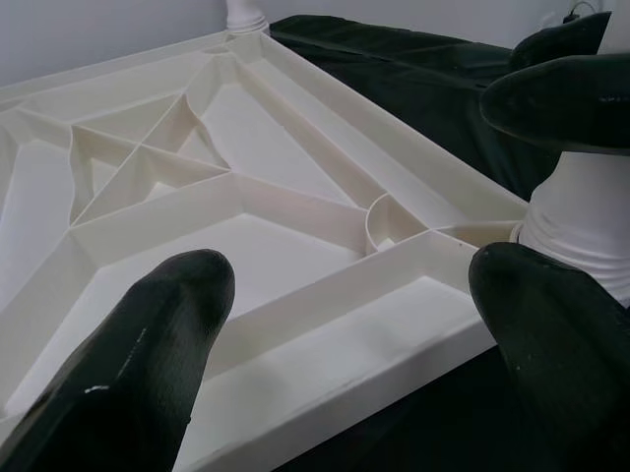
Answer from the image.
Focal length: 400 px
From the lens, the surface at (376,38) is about 45 cm away.
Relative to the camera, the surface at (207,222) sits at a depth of 21 cm.
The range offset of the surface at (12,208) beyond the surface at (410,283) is 7 cm.
